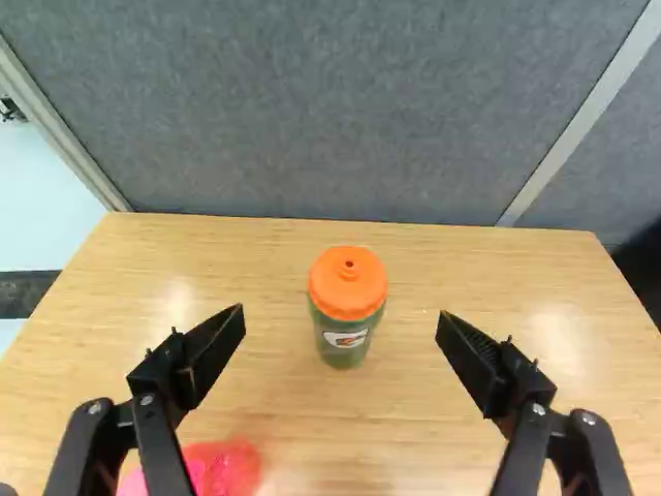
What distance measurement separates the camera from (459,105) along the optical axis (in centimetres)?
37.0

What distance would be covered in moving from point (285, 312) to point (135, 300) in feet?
0.85

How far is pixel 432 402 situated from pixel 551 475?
16.2 cm

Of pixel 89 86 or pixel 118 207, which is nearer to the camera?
pixel 89 86

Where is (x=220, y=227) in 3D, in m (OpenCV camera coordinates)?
(-0.250, -0.066, 0.518)

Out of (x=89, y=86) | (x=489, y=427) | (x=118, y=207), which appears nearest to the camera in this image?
(x=489, y=427)

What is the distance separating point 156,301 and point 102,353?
0.330 feet

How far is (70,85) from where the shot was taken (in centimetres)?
35.4

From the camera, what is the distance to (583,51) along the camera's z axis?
0.30m

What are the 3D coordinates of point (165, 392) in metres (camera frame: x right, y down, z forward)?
(-0.075, 0.058, 0.105)

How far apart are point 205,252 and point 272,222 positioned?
144 mm

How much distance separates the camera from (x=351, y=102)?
37.2cm

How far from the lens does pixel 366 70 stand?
0.34 meters

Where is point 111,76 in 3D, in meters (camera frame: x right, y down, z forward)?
(-0.334, -0.267, 0.347)

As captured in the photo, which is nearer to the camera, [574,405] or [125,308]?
[574,405]

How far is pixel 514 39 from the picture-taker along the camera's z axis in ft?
0.99

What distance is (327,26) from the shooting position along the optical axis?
0.30 metres

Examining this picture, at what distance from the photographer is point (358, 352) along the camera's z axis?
12.14 inches

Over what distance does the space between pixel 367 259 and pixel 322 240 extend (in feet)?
0.95

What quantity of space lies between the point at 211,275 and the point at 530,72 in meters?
0.59

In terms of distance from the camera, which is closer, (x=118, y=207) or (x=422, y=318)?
(x=422, y=318)

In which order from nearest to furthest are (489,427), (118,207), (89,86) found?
1. (489,427)
2. (89,86)
3. (118,207)

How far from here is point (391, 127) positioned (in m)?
0.40
